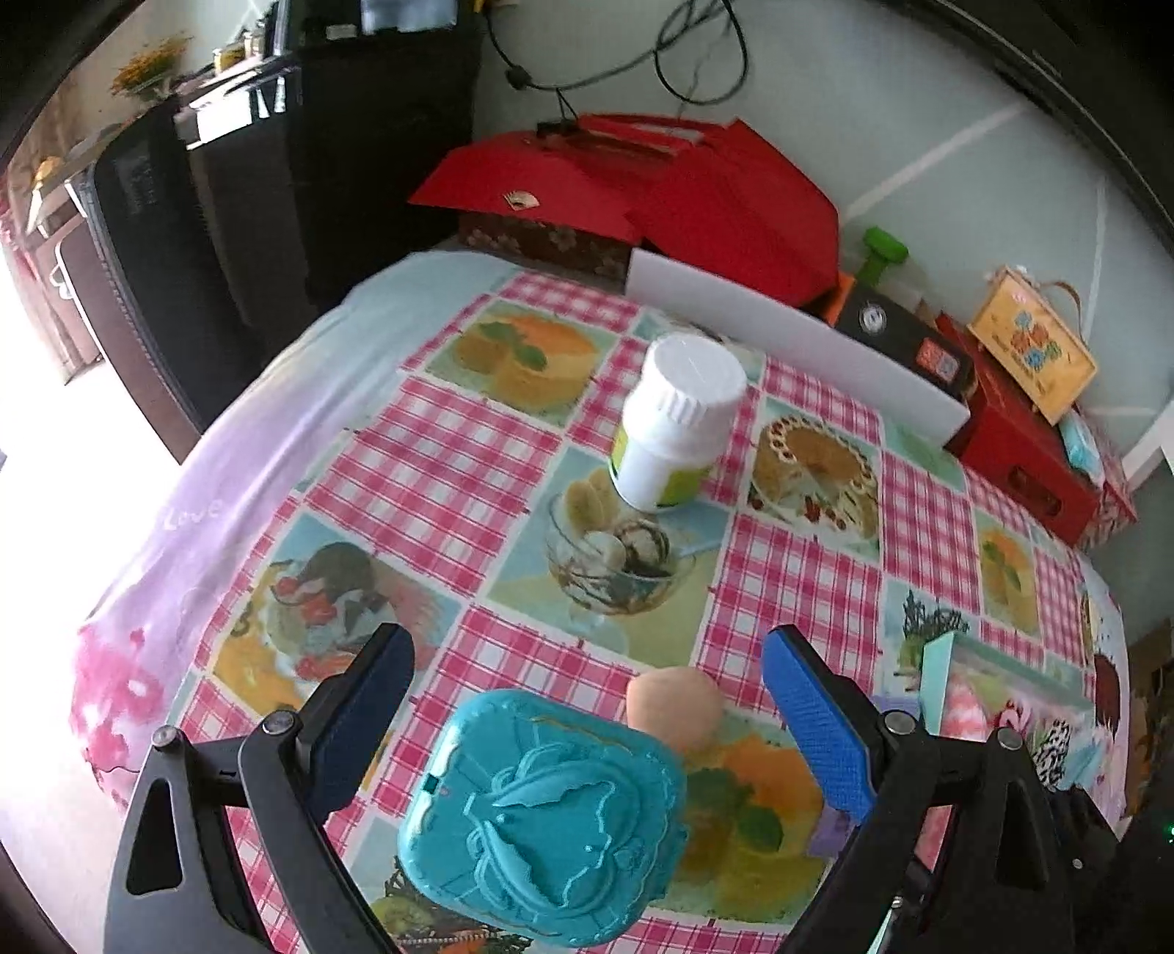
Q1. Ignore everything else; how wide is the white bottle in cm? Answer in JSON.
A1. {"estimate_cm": 5.7}

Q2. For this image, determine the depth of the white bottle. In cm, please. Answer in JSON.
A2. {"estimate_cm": 19.5}

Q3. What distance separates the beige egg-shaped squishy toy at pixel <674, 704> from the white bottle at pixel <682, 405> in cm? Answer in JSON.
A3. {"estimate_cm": 14.0}

